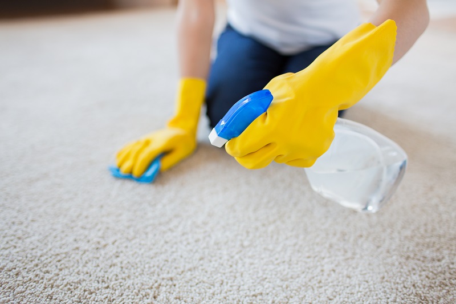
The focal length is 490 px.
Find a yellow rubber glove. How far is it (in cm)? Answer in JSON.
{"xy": [316, 100], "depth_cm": 57.8}
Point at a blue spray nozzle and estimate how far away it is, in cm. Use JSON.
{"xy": [240, 117], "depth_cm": 55.9}
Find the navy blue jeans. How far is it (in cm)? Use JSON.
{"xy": [247, 70], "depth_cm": 92.5}
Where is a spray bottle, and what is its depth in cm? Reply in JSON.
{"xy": [341, 165], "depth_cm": 70.6}
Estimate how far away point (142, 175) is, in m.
0.803
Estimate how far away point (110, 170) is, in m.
0.826
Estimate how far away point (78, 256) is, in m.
0.665
